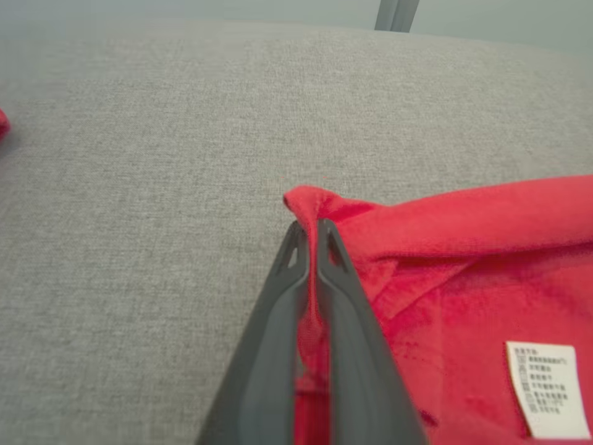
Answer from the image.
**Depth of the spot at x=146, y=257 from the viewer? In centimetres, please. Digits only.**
12.4

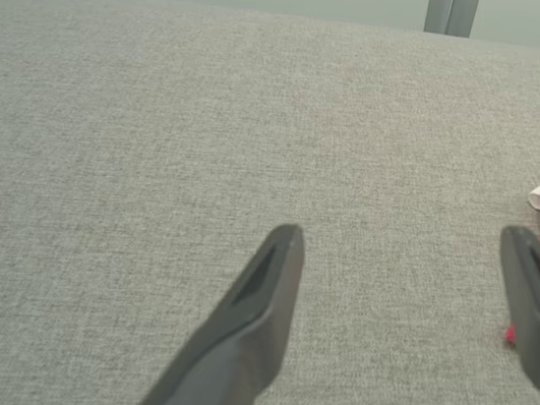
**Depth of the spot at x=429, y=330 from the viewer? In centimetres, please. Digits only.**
17.6

